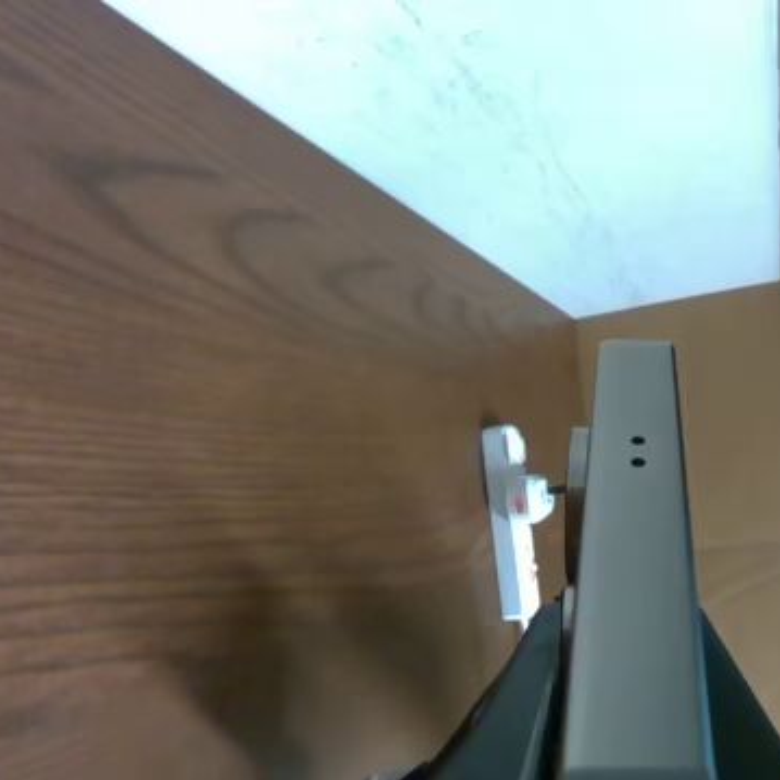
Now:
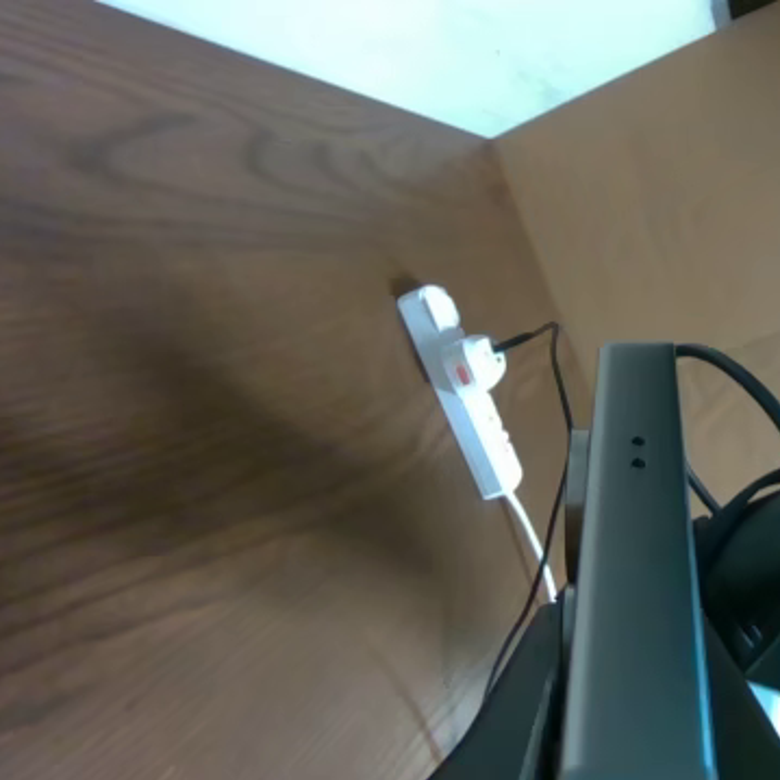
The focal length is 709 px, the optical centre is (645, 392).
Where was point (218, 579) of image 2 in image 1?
[316, 610]
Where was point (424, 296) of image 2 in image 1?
[505, 432]
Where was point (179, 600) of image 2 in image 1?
[290, 617]
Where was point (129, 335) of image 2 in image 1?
[316, 406]
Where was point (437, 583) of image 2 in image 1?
[453, 679]
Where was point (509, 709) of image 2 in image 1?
on the gripper
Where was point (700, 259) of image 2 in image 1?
[729, 460]
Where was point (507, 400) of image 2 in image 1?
[541, 539]
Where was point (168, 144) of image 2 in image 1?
[374, 277]
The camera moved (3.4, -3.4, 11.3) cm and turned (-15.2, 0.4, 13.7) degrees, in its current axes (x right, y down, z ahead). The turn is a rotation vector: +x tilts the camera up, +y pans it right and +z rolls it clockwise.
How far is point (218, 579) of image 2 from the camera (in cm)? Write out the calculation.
Match in image 1: (316, 610)
Lens distortion: small
Without the rotation = (316, 610) rotated by (15.2, -0.4, -13.7) degrees = (365, 485)
Shift in x = 365 - 218 = 147 px
Pixels from centre = 365 - 645 = -280 px
Depth = (focal length * move right - pixels from centre * move ahead) / shift = (709 * 3.4 - (-280) * 11.3) / 147 = (2410.6 - (-3164)) / 147 = 5574.6 / 147 = 37.9 cm
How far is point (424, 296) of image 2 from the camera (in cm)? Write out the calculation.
Match in image 1: (505, 432)
Lens distortion: small
Without the rotation = (505, 432) rotated by (15.2, -0.4, -13.7) degrees = (489, 277)
Shift in x = 489 - 424 = 65 px
Pixels from centre = 489 - 645 = -156 px
Depth = (focal length * move right - pixels from centre * move ahead) / shift = (709 * 3.4 - (-156) * 11.3) / 65 = (2410.6 - (-1762.8)) / 65 = 4173.4 / 65 = 64.2 cm
